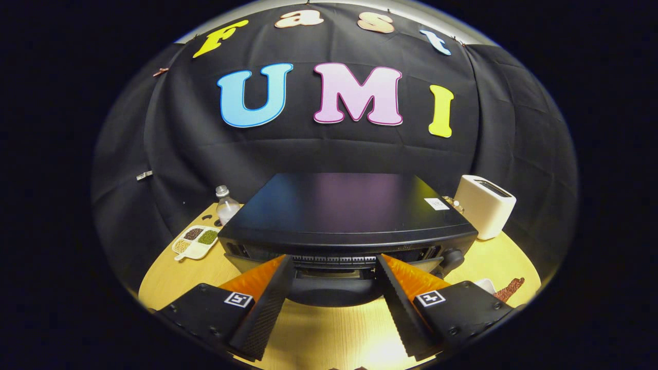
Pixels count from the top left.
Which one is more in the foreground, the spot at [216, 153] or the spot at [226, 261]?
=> Pretty sure it's the spot at [226, 261].
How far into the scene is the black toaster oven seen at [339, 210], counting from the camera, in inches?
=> The depth is 7.9 inches.
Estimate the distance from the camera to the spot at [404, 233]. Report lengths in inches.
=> Looks like 6.1 inches.
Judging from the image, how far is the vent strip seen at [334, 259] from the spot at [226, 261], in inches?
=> About 12.3 inches, straight-line.
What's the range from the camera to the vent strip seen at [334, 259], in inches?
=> Depth: 5.7 inches.
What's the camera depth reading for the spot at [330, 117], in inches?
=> 23.0 inches from the camera.
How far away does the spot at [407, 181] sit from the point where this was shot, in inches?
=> It's roughly 11.5 inches from the lens.
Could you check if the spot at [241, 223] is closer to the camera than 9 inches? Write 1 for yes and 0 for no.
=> 1
